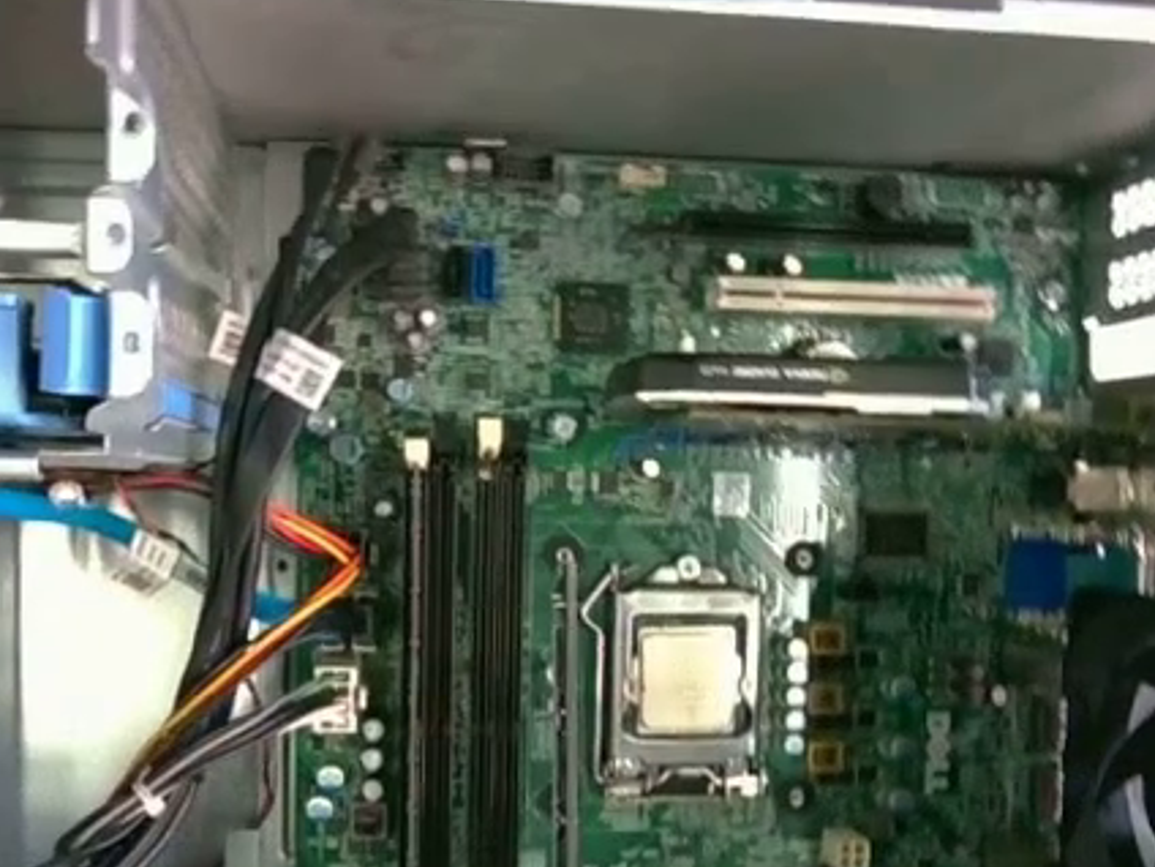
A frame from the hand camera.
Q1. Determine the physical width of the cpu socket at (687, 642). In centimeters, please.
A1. About 4.4 centimeters

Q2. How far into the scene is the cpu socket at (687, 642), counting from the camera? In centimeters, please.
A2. About 32.7 centimeters

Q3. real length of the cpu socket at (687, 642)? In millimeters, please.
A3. About 65 millimeters

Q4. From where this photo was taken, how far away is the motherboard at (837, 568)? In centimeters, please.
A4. About 33.6 centimeters

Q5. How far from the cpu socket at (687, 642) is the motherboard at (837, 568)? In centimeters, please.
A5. About 5.4 centimeters

